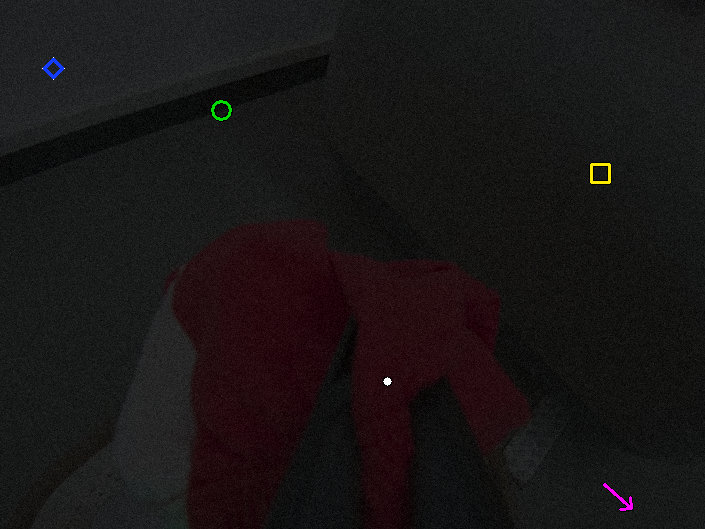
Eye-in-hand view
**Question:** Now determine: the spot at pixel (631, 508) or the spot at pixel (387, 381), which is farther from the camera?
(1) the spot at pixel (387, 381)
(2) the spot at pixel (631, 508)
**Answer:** 2

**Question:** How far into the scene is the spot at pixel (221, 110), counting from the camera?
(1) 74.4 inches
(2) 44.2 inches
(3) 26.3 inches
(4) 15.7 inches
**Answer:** 3

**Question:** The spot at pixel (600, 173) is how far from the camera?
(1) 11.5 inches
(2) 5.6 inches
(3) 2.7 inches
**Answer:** 1

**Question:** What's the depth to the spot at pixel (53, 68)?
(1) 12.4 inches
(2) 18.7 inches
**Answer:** 2

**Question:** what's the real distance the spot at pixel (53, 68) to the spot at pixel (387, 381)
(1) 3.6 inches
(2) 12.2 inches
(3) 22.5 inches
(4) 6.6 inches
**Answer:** 3

